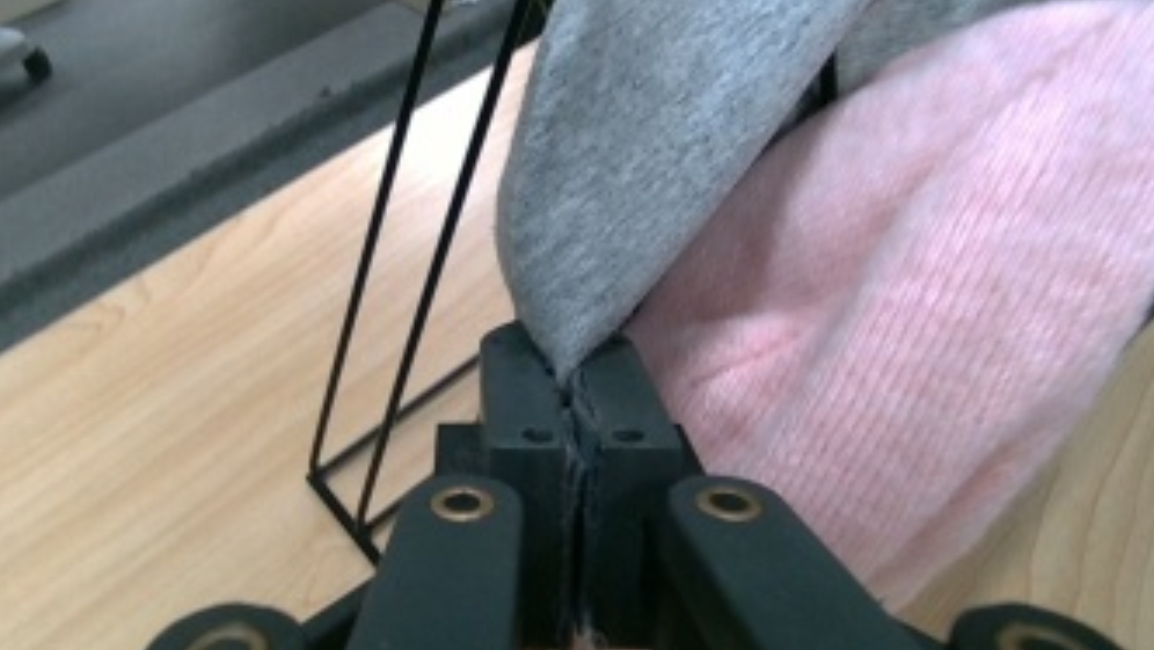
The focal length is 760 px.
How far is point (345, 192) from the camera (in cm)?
37.9
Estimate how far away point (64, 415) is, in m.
0.307
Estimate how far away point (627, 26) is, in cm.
9.1
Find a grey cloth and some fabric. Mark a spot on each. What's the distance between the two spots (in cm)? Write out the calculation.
Grey cloth: pixel (703, 15), depth ≈ 9.1 cm
Fabric: pixel (888, 318), depth ≈ 9.8 cm
Offset across the image ≈ 4.5 cm
Depth offset = 9.8 − 9.1 = 0.7 cm
Total distance = √(offset across the image² + depth offset²) = √(4.5² + 0.7²) = 4.6 cm
